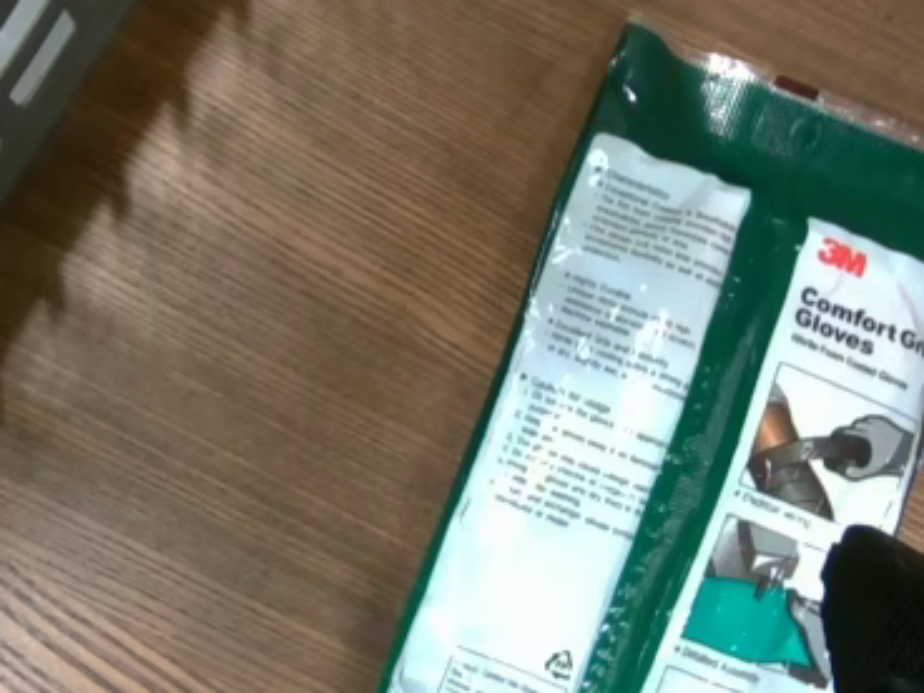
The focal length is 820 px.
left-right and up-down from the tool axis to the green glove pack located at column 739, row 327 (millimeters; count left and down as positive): (-99, 45)
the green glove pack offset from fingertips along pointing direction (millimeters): 142
